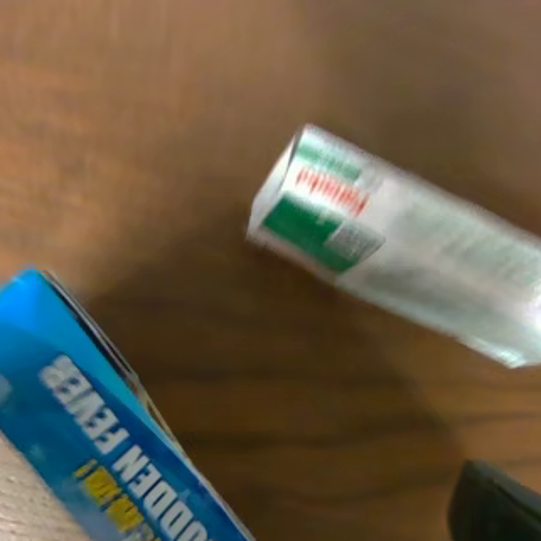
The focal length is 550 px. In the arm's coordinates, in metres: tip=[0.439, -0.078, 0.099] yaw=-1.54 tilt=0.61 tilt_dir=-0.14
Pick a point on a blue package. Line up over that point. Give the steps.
Blue package: pixel (26, 353)
Where the gripper would land: (188, 496)
Error right in the image ≈ -0.030 m
Error up in the image ≈ 0.025 m
Image right, in the arm's axes = (cos(yaw), sin(yaw)) = (cos(-1.54), sin(-1.54)) = (0.031, -1.000)
Image up, in the arm's axes = (-sin(yaw), cos(yaw)) = (1.000, 0.031)
Move = error right · image right + error up · image up = -0.030 · (0.031, -1.000) + 0.025 · (1.000, 0.031) = (0.024, 0.031) m
Goal = tip + move = (0.439, -0.078) + (0.024, 0.031) = (0.463, -0.047) m
Length of the move = √(0.024² + 0.031²) = 0.039 m
Lined up already (within 0.02 m)? 0.039 ≥ 0.02, so no
